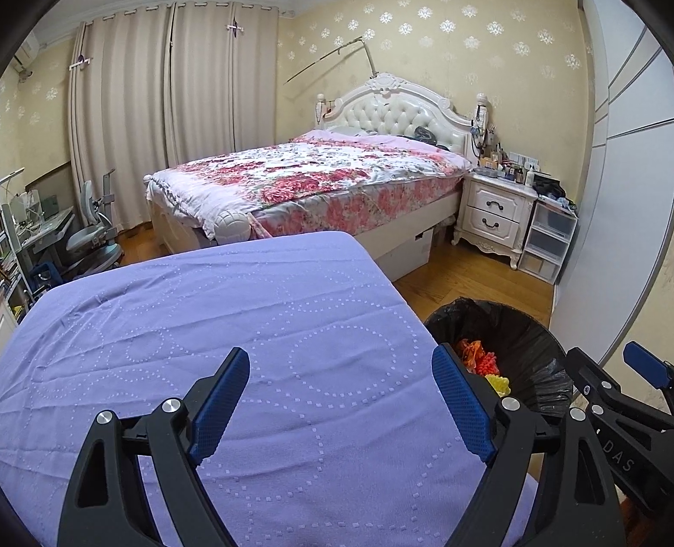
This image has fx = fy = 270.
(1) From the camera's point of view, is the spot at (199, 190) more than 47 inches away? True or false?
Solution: False
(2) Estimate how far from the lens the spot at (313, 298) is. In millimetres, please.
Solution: 326
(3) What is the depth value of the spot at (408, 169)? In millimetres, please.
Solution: 1177
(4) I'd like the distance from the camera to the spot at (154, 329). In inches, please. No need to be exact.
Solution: 11
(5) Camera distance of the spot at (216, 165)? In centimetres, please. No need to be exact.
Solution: 128
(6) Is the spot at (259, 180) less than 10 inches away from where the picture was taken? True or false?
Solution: False
